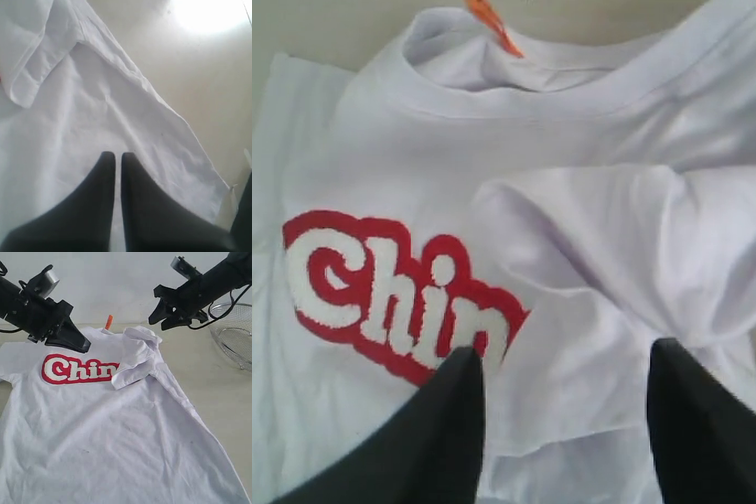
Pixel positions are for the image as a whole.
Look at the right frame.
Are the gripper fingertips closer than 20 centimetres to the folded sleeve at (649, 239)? Yep
